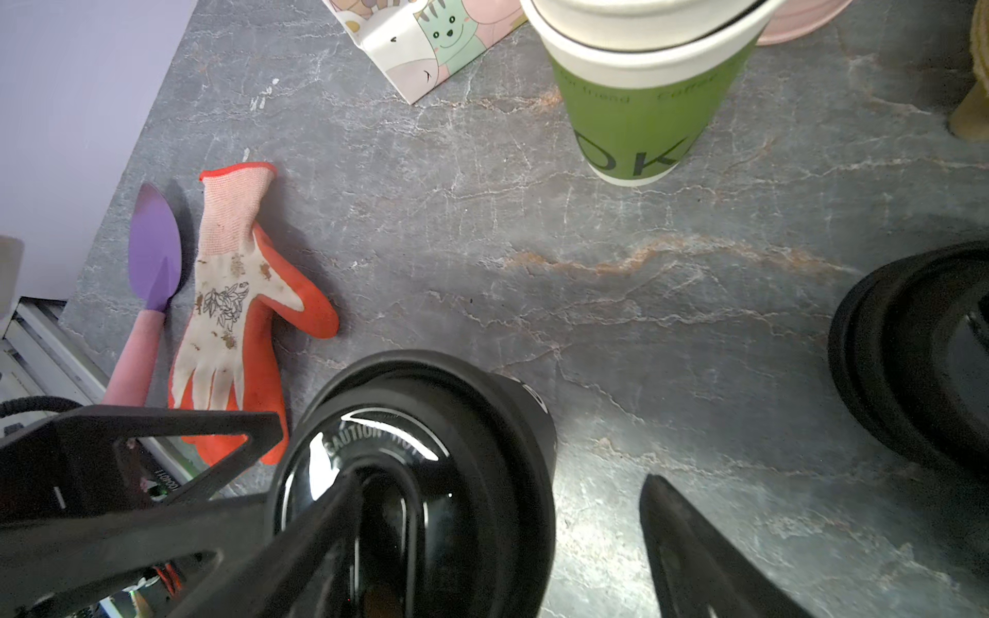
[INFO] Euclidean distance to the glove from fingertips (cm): 25.0
